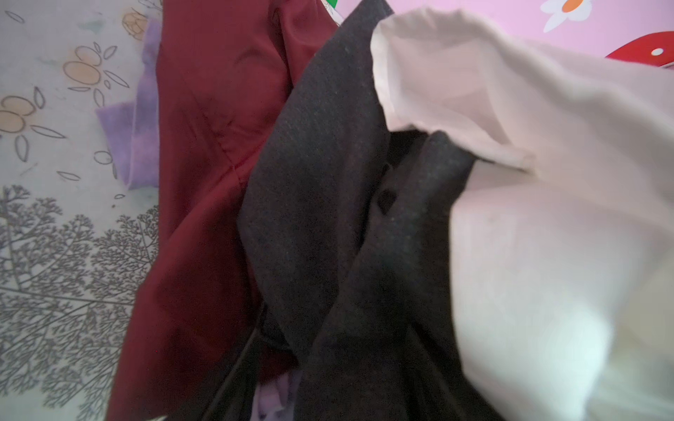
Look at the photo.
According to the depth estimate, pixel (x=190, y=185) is 11.6 centimeters from the camera.
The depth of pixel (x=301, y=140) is 9.7 centimeters.
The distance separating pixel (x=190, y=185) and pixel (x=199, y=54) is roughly 6.5 centimeters.
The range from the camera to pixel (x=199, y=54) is 12.3 centimeters.
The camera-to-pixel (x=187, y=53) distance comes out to 12.1 centimeters.
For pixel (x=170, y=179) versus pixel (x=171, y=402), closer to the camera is pixel (x=171, y=402).
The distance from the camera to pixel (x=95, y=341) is 10.5 centimeters.
